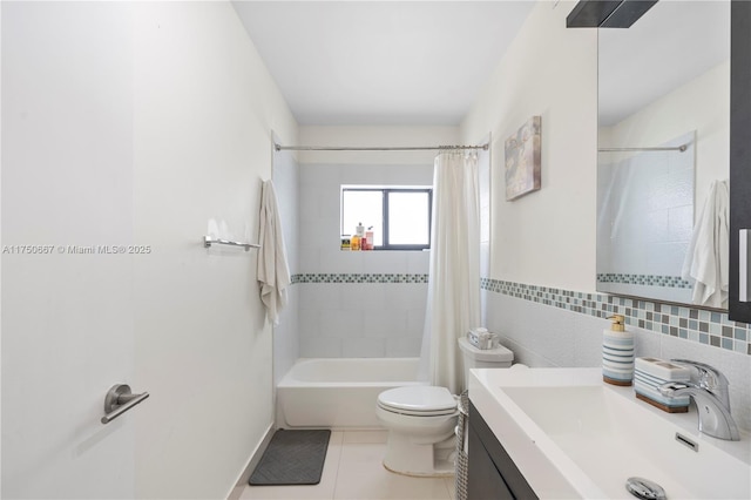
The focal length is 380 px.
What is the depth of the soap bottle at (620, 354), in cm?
109.6
